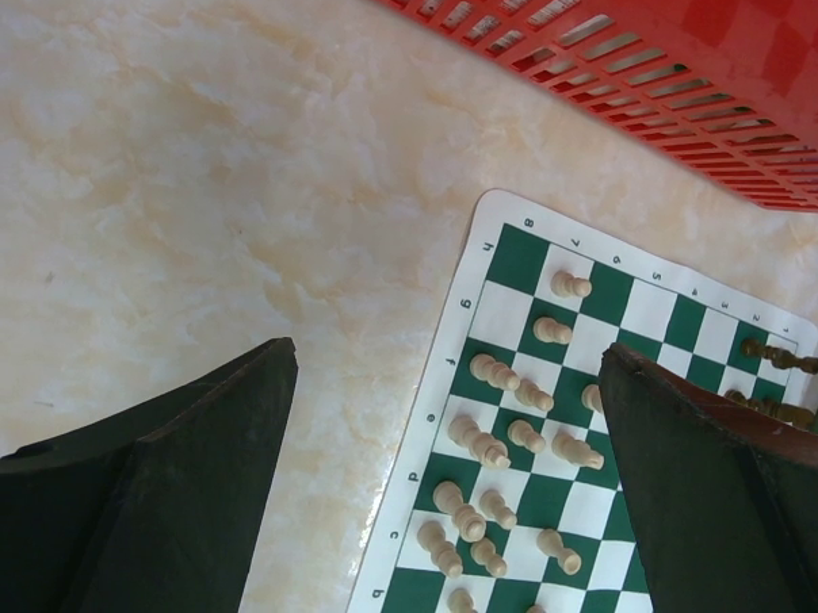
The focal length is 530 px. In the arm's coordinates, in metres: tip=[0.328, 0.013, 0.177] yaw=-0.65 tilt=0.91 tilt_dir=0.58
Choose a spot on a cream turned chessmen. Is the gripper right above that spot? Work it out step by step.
Cream turned chessmen: pixel (470, 524)
Going straight down, the gripper lands at: (336, 315)
Offset right in the image ≈ 0.065 m
Offset up in the image ≈ -0.115 m
Image right, in the arm's axes = (cos(yaw), sin(yaw)) = (cos(-0.65), sin(-0.65)) = (0.796, -0.605)
Image up, in the arm's axes = (-sin(yaw), cos(yaw)) = (0.605, 0.796)
Move = offset right · image right + offset up · image up = 0.065 · (0.796, -0.605) + (-0.115) · (0.605, 0.796) = (-0.018, -0.131) m
New position = tip + move = (0.328, 0.013) + (-0.018, -0.131) = (0.310, -0.118) m
Distance to move = √((-0.018)² + (-0.131)²) = 0.132 m
Lined up (within 0.02 m)? 0.132 ≥ 0.02, so no
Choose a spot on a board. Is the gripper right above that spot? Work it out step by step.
Board: pixel (654, 305)
Going straight down, the gripper lands at: (336, 315)
Offset right in the image ≈ 0.227 m
Offset up in the image ≈ -0.001 m
Image right, in the arm's axes = (cos(yaw), sin(yaw)) = (cos(-0.65), sin(-0.65)) = (0.796, -0.605)
Image up, in the arm's axes = (-sin(yaw), cos(yaw)) = (0.605, 0.796)
Move = offset right · image right + offset up · image up = 0.227 · (0.796, -0.605) + (-0.001) · (0.605, 0.796) = (0.180, -0.138) m
New position = tip + move = (0.328, 0.013) + (0.180, -0.138) = (0.508, -0.125) m
Distance to move = √(0.180² + (-0.138)²) = 0.227 m
Lined up (within 0.02 m)? 0.227 ≥ 0.02, so no
